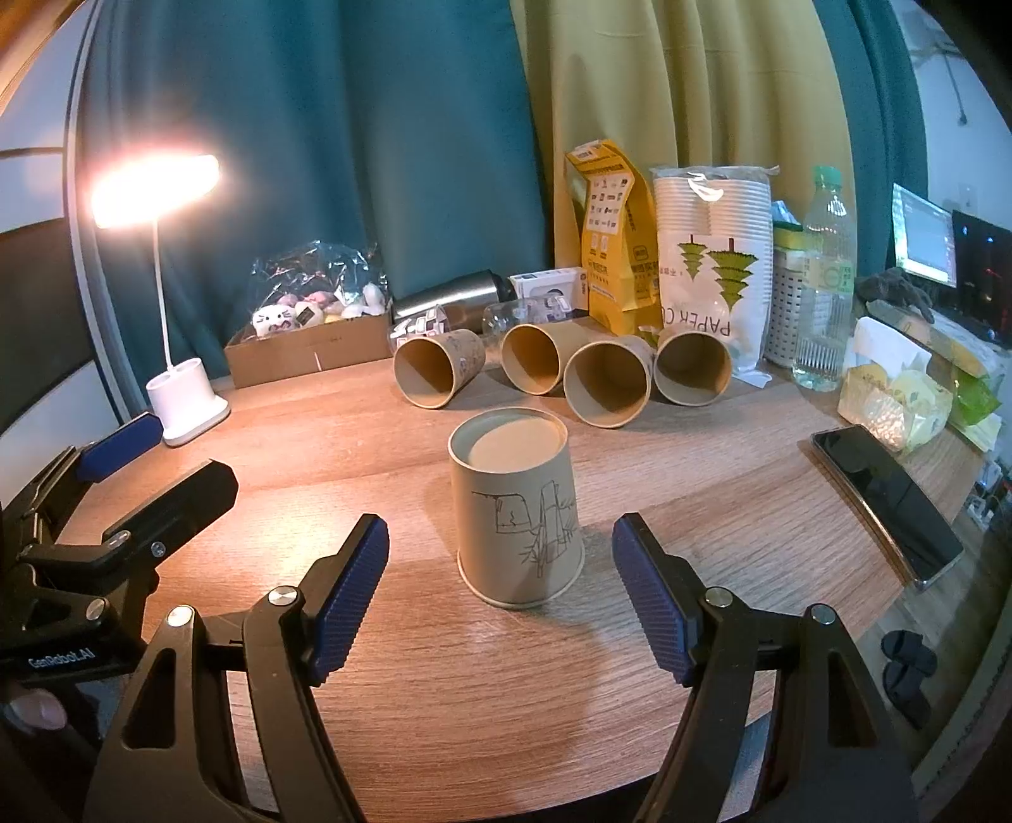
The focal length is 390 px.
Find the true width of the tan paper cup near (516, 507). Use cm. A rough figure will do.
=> 5 cm
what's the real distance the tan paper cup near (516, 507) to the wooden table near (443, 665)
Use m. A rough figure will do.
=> 0.09 m
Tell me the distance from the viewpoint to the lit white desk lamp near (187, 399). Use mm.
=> 372 mm
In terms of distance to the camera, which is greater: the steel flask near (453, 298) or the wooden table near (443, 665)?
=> the steel flask
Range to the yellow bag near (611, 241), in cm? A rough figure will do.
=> 44 cm
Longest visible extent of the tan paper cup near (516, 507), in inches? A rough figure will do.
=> 4 in
